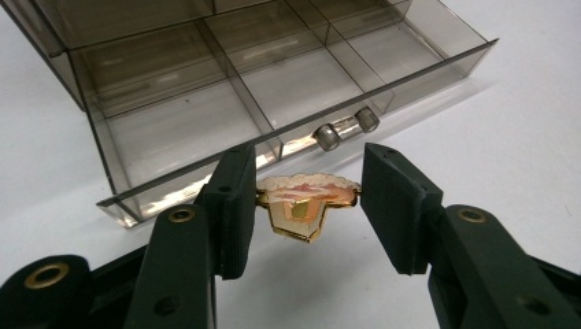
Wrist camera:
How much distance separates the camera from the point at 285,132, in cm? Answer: 13.3 cm
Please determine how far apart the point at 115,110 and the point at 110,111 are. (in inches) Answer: 0.1 in
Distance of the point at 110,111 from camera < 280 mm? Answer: Yes
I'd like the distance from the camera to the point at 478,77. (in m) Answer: 0.204 m
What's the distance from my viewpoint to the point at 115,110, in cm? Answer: 16.6 cm
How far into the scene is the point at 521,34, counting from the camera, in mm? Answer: 234 mm
